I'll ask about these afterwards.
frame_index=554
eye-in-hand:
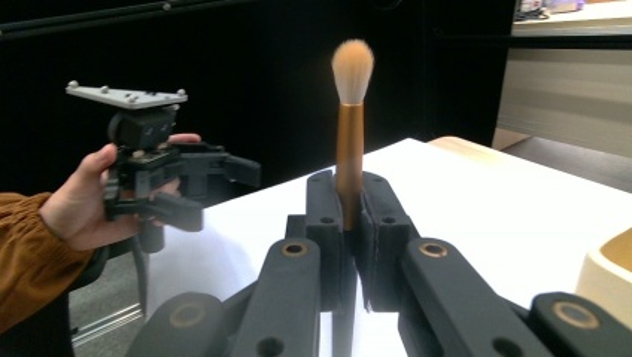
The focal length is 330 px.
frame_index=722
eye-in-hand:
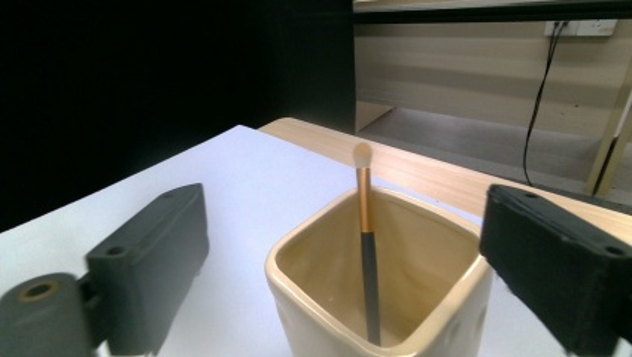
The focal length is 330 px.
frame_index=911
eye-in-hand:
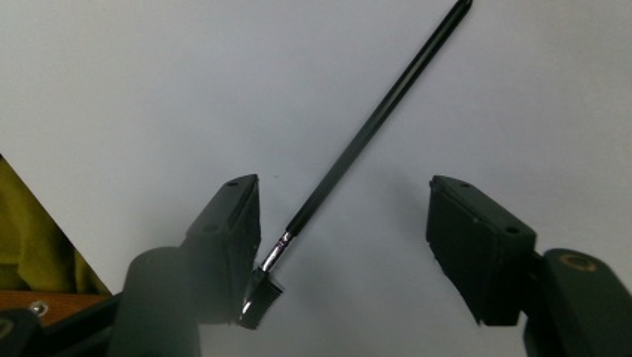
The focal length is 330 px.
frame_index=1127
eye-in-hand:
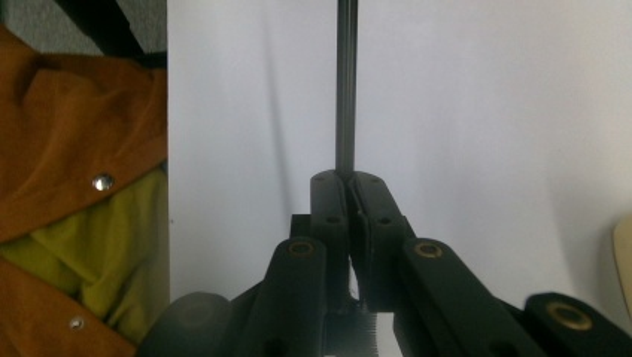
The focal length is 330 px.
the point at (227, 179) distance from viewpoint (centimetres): 22.4
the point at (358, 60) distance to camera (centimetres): 23.4
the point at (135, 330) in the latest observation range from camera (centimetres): 26.3
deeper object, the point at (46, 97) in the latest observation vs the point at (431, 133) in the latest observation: point at (46, 97) in the latest observation
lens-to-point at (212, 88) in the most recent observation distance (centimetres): 23.4
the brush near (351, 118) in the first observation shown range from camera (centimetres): 8.5
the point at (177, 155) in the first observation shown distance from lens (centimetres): 31.6
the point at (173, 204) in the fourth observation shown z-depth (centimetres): 22.2
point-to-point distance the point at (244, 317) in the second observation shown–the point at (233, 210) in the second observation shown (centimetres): 14.7
